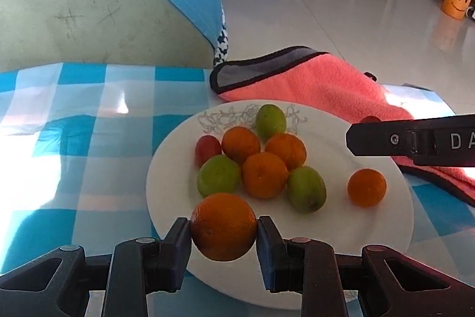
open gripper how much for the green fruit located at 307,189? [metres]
roughly 0.028 m
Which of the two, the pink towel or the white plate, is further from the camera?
The pink towel is the more distant one.
